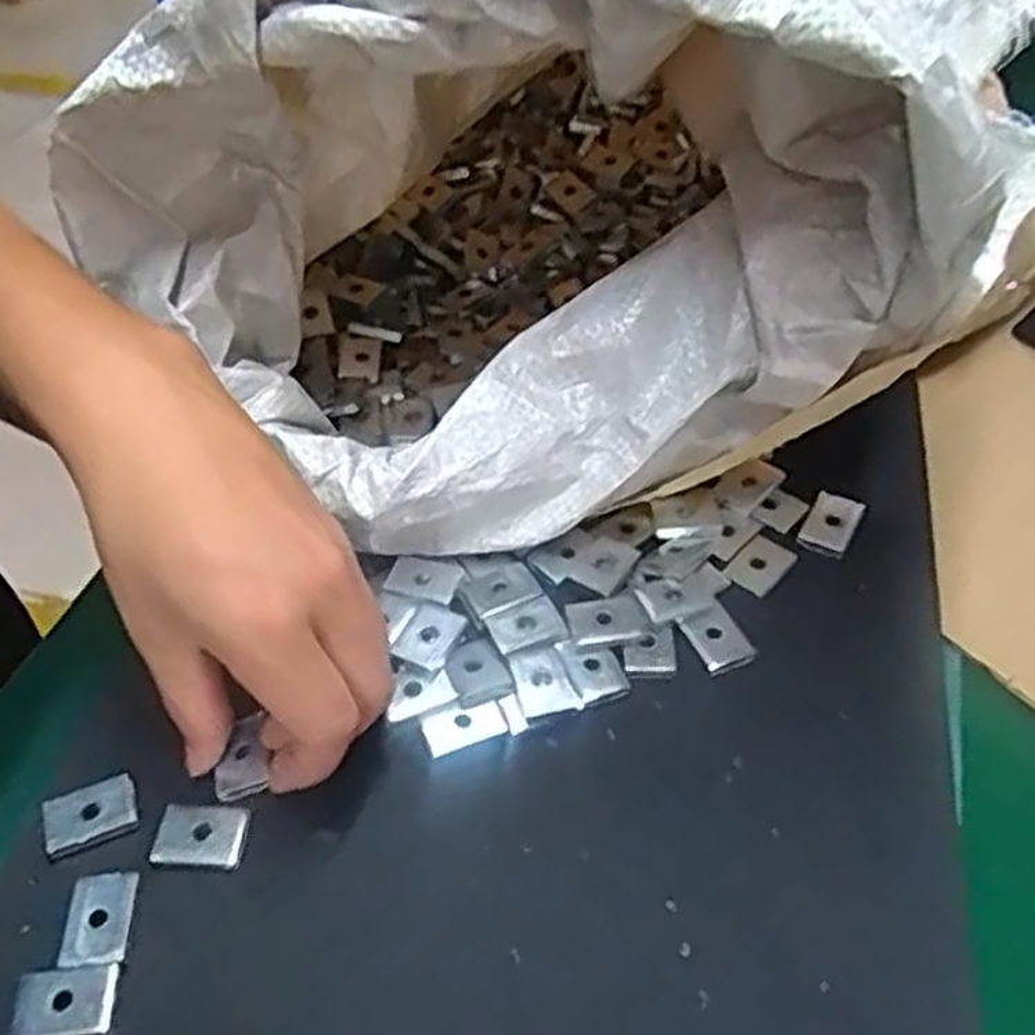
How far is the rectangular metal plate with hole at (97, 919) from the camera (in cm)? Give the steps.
Opposite edges: (106, 872), (90, 964)
Actual size ≈ 2.9 cm
Size in the image = √((106 − 90)² + (964 − 872)²) = 93 px
Focal length ≈ 980 px
Depth = focal length × actual size / size in the image = 980 × 2.9 / 93 = 30.6 cm
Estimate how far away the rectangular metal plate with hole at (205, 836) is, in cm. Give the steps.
Opposite edges: (156, 833), (244, 840)
Actual size ≈ 2.9 cm
Size in the image = √((244 − 156)² + (840 − 833)²) = 88 px
Depth = focal length × actual size / size in the image = 980 × 2.9 / 88 = 32.3 cm
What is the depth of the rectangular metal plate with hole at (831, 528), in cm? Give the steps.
Opposite edges: (844, 497), (817, 551)
Actual size ≈ 2.5 cm
Size in the image = √((844 − 817)² + (551 − 497)²) = 60 px
Depth = focal length × actual size / size in the image = 980 × 2.5 / 60 = 40.8 cm
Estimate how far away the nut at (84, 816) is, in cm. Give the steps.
Opposite edges: (43, 833), (136, 798)
Actual size ≈ 3.3 cm
Size in the image = √((136 − 43)² + (833 − 798)²) = 99 px
Depth = focal length × actual size / size in the image = 980 × 3.3 / 99 = 32.7 cm
